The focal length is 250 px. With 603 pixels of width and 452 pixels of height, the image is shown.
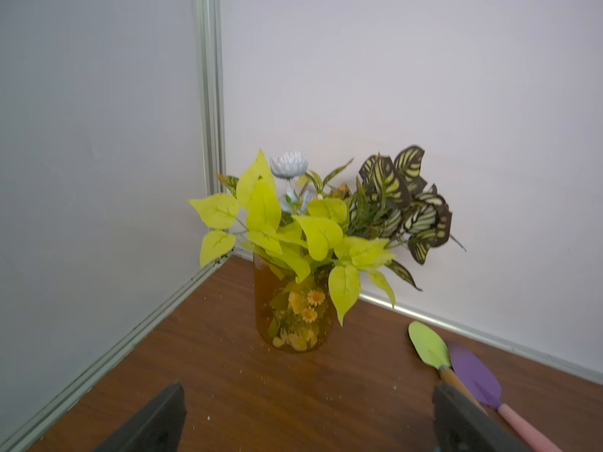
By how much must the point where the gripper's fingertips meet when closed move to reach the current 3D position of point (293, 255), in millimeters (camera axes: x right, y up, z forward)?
(-11, 23, 203)

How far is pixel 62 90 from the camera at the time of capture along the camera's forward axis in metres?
0.292

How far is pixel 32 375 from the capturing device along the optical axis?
12.16 inches

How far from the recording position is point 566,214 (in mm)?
381

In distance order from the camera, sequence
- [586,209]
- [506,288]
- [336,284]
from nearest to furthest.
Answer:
1. [336,284]
2. [586,209]
3. [506,288]

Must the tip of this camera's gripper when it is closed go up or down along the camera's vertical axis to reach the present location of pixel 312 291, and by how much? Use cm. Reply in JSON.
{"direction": "down", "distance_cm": 2.9}

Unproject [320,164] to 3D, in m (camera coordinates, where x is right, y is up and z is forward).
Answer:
(0.037, 0.108, 0.492)

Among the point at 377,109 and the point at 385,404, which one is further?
the point at 377,109

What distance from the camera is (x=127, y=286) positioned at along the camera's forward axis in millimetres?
417

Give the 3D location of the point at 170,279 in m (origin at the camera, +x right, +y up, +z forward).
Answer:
(-0.259, -0.101, 0.501)

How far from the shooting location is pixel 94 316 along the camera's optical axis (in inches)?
14.69

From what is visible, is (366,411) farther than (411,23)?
No

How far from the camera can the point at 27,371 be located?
30.4 cm

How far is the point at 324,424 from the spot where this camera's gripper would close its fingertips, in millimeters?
301

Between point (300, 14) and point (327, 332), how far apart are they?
47.8 cm

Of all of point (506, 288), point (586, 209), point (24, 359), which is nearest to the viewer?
point (24, 359)

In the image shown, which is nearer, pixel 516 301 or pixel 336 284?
pixel 336 284

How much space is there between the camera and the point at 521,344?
0.478 metres

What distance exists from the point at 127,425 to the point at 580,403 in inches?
25.32

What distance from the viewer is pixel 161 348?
388 millimetres

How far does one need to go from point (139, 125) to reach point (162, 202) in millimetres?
119

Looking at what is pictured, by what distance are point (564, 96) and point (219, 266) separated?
2.036 feet

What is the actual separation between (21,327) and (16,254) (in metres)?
0.085

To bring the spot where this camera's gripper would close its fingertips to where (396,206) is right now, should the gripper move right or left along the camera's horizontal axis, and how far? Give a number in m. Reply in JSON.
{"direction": "right", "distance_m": 0.102}

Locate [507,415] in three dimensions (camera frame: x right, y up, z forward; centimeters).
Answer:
(30.2, -26.0, 34.8)

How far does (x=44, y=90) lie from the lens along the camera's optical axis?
278mm

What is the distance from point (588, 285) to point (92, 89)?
2.510 ft
